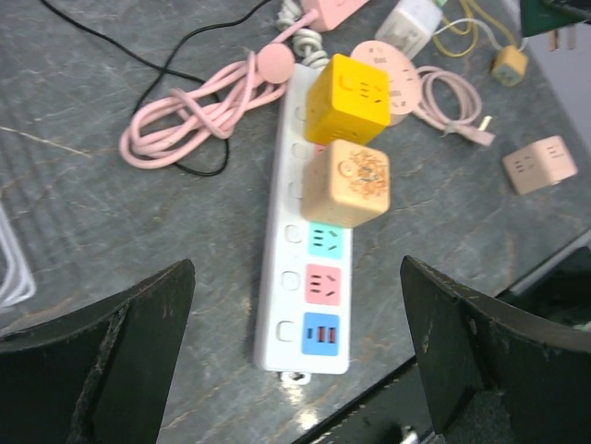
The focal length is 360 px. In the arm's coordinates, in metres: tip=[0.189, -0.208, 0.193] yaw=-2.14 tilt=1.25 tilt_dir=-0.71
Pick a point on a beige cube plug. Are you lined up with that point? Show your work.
Beige cube plug: pixel (347, 176)
Where the gripper would land if lowered straight down: (219, 312)
Error right in the image ≈ 0.077 m
Error up in the image ≈ 0.098 m
Image right, in the arm's axes = (cos(yaw), sin(yaw)) = (cos(-2.14), sin(-2.14)) = (-0.539, -0.842)
Image up, in the arm's axes = (-sin(yaw), cos(yaw)) = (0.842, -0.539)
Move = error right × image right + error up × image up = 0.077 × (-0.539, -0.842) + 0.098 × (0.842, -0.539) = (0.041, -0.118) m
New position = tip + move = (0.189, -0.208) + (0.041, -0.118) = (0.230, -0.326) m
Distance to move = √(0.041² + (-0.118)²) = 0.125 m
Lined up (within 0.02 m)? 0.125 ≥ 0.02, so no
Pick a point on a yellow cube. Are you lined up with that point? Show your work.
Yellow cube: pixel (347, 101)
Where the gripper would land if lowered straight down: (219, 312)
Error right in the image ≈ 0.081 m
Error up in the image ≈ 0.169 m
Image right, in the arm's axes = (cos(yaw), sin(yaw)) = (cos(-2.14), sin(-2.14)) = (-0.539, -0.842)
Image up, in the arm's axes = (-sin(yaw), cos(yaw)) = (0.842, -0.539)
Move = error right × image right + error up × image up = 0.081 × (-0.539, -0.842) + 0.169 × (0.842, -0.539) = (0.099, -0.159) m
New position = tip + move = (0.189, -0.208) + (0.099, -0.159) = (0.288, -0.367) m
Distance to move = √(0.099² + (-0.159)²) = 0.187 m
Lined up (within 0.02 m)? 0.187 ≥ 0.02, so no
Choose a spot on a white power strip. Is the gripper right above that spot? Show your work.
White power strip: pixel (305, 301)
Where the gripper would land if lowered straight down: (219, 312)
Error right in the image ≈ 0.067 m
Error up in the image ≈ 0.008 m
Image right, in the arm's axes = (cos(yaw), sin(yaw)) = (cos(-2.14), sin(-2.14)) = (-0.539, -0.842)
Image up, in the arm's axes = (-sin(yaw), cos(yaw)) = (0.842, -0.539)
Move = error right × image right + error up × image up = 0.067 × (-0.539, -0.842) + 0.008 × (0.842, -0.539) = (-0.029, -0.061) m
New position = tip + move = (0.189, -0.208) + (-0.029, -0.061) = (0.160, -0.269) m
Distance to move = √((-0.029)² + (-0.061)²) = 0.068 m
Lined up (within 0.02 m)? 0.068 ≥ 0.02, so no
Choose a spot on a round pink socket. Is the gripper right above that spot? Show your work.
Round pink socket: pixel (275, 60)
Where the gripper would land if lowered straight down: (219, 312)
Error right in the image ≈ 0.027 m
Error up in the image ≈ 0.230 m
Image right, in the arm's axes = (cos(yaw), sin(yaw)) = (cos(-2.14), sin(-2.14)) = (-0.539, -0.842)
Image up, in the arm's axes = (-sin(yaw), cos(yaw)) = (0.842, -0.539)
Move = error right × image right + error up × image up = 0.027 × (-0.539, -0.842) + 0.230 × (0.842, -0.539) = (0.179, -0.147) m
New position = tip + move = (0.189, -0.208) + (0.179, -0.147) = (0.368, -0.355) m
Distance to move = √(0.179² + (-0.147)²) = 0.232 m
Lined up (within 0.02 m)? 0.232 ≥ 0.02, so no
